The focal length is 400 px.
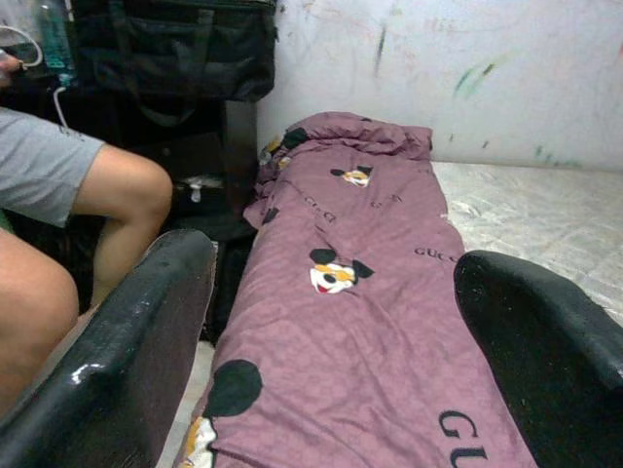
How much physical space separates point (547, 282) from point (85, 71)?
109.1 cm

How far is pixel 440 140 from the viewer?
1.363 meters

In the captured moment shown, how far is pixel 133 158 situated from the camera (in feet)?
2.599

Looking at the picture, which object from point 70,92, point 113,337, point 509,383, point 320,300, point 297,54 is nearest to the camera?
point 113,337

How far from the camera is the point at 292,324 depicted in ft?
2.044

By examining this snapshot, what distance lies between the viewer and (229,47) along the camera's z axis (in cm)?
88.8

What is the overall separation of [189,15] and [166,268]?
940 mm

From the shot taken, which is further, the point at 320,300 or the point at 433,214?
the point at 433,214

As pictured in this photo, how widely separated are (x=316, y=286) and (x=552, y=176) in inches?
40.04

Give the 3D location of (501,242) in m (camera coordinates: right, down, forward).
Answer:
(0.430, 0.021, 0.900)

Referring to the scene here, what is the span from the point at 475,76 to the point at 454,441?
1155mm

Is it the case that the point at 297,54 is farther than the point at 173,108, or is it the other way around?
the point at 297,54

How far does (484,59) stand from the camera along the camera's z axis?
1241 mm

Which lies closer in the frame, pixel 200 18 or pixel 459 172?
pixel 200 18

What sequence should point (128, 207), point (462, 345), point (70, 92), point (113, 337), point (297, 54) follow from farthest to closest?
point (297, 54) → point (70, 92) → point (128, 207) → point (462, 345) → point (113, 337)

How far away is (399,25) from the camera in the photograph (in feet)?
3.964

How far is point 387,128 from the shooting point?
1282mm

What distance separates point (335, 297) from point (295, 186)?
17.71 inches

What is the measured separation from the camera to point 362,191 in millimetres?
1047

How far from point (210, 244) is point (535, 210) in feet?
3.781

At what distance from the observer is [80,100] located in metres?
0.943

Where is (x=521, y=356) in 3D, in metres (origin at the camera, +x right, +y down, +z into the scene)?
(0.041, 0.024, 0.077)

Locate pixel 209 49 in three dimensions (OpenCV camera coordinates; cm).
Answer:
(-23.1, -41.0, 88.0)
